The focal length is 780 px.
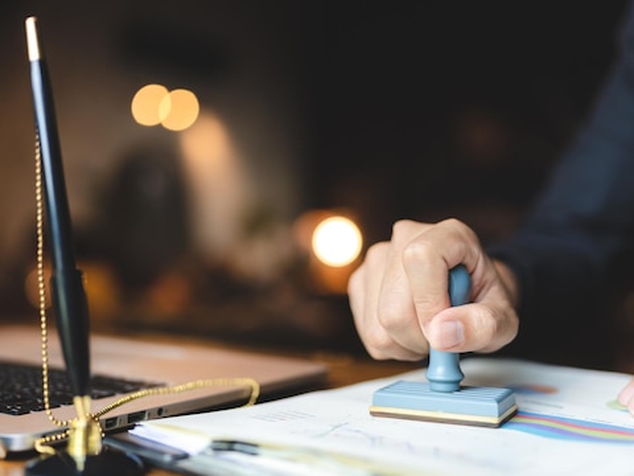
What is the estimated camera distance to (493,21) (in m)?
3.54

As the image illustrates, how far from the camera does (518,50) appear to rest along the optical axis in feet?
11.3

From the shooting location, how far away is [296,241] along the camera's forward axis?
406cm

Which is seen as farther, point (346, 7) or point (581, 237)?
point (346, 7)

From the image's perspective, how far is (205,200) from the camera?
13.2ft

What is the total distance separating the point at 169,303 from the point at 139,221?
459mm

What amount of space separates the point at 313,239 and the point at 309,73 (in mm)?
1176

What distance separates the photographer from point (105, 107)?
3.57 metres

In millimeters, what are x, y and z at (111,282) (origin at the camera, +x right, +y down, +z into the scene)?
(-915, 197, 3492)

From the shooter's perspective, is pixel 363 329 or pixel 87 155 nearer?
pixel 363 329

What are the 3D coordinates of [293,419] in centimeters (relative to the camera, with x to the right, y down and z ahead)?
(-1, 11, 46)

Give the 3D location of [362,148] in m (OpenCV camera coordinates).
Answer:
(0.24, -0.47, 4.12)

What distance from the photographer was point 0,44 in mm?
3480

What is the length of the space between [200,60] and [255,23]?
472mm

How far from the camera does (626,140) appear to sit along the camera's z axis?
1154mm

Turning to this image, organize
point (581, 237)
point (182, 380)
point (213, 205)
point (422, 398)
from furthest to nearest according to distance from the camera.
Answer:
point (213, 205)
point (581, 237)
point (182, 380)
point (422, 398)

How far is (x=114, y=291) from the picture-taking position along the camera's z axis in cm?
348

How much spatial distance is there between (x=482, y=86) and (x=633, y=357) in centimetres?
143

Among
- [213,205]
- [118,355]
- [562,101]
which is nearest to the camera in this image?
[118,355]

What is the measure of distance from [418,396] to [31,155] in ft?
10.7

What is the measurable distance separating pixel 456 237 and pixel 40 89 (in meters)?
0.28

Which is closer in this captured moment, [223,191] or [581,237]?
[581,237]

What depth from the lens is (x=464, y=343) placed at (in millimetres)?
505
